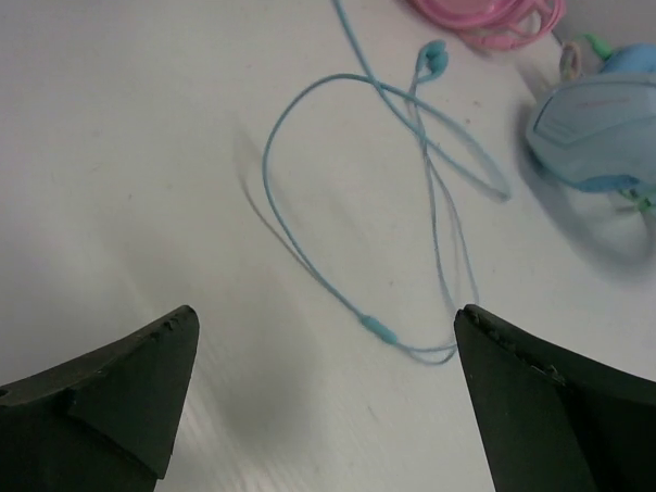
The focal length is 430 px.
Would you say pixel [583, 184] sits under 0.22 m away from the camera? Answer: nope
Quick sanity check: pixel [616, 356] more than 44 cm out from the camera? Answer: nope
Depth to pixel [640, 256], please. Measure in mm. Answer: The depth is 400 mm.
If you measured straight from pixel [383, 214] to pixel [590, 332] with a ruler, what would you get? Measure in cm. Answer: Estimated: 20.0 cm.
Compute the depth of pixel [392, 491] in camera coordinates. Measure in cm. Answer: 23.1 cm, roughly.
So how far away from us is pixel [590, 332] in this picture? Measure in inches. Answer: The camera is 13.3 in from pixel [590, 332].
